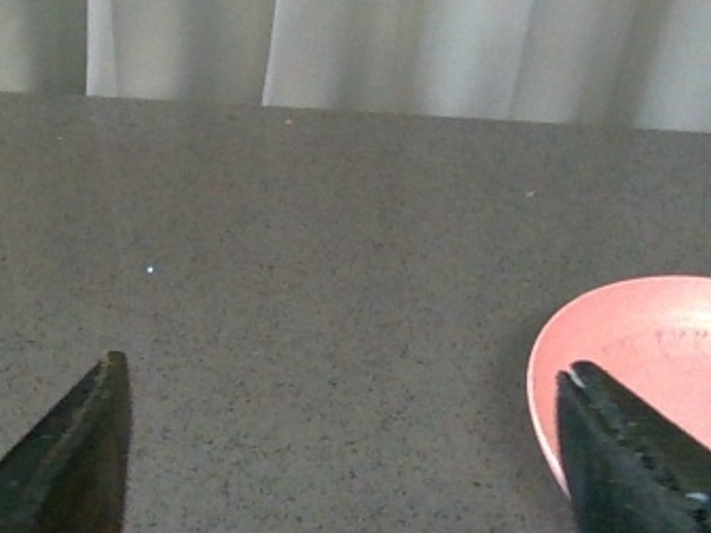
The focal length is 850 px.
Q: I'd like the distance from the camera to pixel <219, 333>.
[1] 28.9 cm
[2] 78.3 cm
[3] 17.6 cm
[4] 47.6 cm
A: [4] 47.6 cm
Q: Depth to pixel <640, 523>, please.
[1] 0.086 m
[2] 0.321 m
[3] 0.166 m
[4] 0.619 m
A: [1] 0.086 m
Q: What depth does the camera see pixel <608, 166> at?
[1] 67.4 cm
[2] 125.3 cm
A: [1] 67.4 cm
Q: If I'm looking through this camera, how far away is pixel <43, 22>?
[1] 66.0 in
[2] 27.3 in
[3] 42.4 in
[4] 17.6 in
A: [2] 27.3 in
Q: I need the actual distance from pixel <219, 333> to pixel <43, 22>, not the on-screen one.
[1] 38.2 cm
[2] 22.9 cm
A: [1] 38.2 cm
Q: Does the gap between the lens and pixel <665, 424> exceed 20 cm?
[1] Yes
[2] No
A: [2] No
